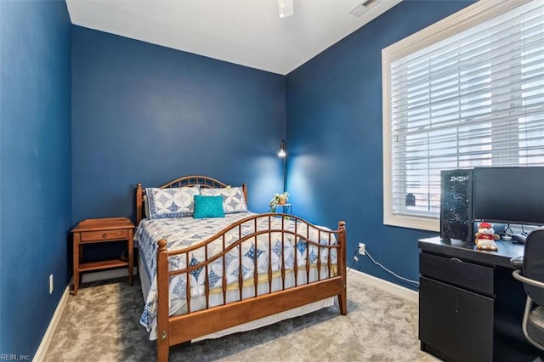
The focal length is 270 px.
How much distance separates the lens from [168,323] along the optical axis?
1.57m

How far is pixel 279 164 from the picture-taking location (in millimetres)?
4516

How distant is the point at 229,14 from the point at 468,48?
2309 mm

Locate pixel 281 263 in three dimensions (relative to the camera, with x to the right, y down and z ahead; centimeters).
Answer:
(7, 62, 202)

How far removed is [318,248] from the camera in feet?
7.20

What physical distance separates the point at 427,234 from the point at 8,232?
9.57 ft

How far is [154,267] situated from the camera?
1.82 m

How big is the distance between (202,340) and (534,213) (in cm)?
230

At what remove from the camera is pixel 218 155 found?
4.01m

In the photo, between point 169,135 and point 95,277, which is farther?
point 169,135

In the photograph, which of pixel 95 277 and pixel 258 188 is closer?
pixel 95 277

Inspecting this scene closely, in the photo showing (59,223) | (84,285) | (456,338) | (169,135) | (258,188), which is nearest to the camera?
(456,338)

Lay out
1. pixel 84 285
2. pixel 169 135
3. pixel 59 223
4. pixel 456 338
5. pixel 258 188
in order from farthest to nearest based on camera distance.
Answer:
pixel 258 188
pixel 169 135
pixel 84 285
pixel 59 223
pixel 456 338

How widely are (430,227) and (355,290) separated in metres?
1.00

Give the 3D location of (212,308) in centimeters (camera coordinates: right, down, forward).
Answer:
(-38, 81, 172)

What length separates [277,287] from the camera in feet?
6.63

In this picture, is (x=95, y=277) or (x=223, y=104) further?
(x=223, y=104)

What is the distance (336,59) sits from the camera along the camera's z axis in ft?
11.5

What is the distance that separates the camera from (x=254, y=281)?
74.2 inches

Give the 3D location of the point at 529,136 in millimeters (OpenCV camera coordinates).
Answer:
(1820, -315, 1896)

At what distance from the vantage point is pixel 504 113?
2016 mm

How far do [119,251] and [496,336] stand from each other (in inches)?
142

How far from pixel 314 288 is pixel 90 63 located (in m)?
3.54
